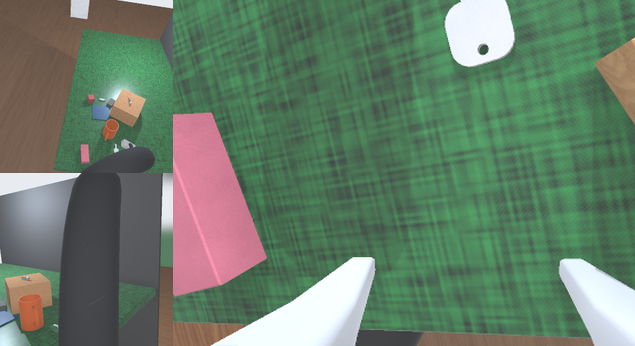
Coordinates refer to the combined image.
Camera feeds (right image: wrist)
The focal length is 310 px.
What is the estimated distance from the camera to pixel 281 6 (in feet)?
0.45

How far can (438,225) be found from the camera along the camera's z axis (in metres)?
0.13

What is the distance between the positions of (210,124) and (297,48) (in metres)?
0.07

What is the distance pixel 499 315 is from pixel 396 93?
9.9 centimetres

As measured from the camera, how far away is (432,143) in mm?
122

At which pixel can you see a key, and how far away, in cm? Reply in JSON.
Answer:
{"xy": [475, 14], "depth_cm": 9.9}

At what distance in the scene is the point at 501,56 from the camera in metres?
0.10

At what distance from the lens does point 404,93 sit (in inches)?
4.80

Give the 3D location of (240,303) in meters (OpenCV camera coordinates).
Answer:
(-0.091, 0.072, 0.196)

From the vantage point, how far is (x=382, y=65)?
12.3 cm

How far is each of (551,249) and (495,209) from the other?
25 mm

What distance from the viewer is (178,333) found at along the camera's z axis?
1.38 metres

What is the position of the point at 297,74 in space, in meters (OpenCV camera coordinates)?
(-0.048, -0.046, 0.142)

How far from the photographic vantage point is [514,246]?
0.385 feet
